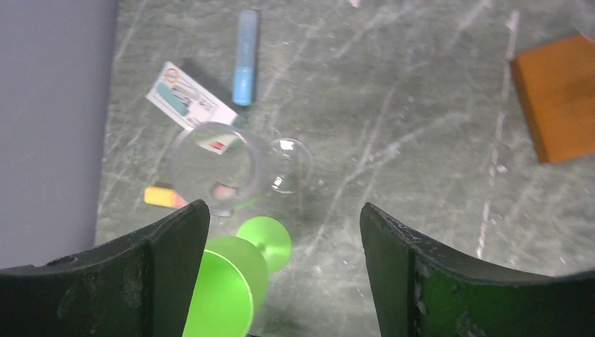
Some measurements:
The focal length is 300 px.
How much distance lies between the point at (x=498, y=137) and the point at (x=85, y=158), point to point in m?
0.530 m.
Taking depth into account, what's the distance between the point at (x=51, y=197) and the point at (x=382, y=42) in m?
0.457 m.
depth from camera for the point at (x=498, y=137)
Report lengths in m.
0.338 m.
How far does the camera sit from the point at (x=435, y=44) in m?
0.348 m.
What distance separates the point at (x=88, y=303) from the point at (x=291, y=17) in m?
0.385 m.
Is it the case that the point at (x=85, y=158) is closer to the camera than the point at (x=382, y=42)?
No.
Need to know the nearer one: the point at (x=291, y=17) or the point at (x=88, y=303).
The point at (x=88, y=303).
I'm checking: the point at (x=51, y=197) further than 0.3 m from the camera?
Yes.
